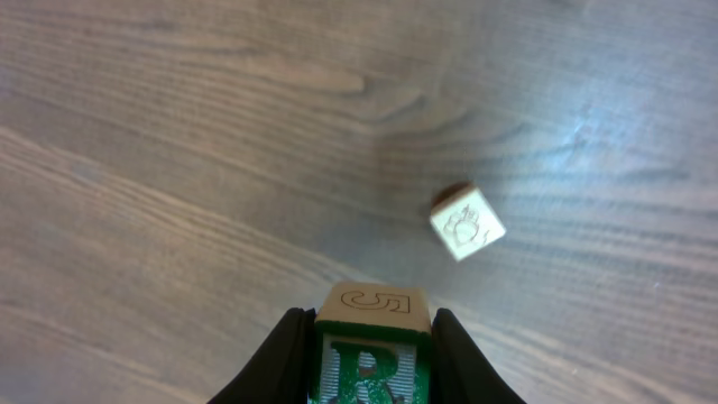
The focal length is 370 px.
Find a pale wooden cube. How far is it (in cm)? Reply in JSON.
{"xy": [467, 225], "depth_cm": 19.8}
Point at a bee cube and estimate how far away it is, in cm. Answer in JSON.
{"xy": [373, 324], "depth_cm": 8.7}
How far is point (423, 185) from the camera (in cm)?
23.1
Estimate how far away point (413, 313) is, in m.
0.09
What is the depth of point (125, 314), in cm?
31.4
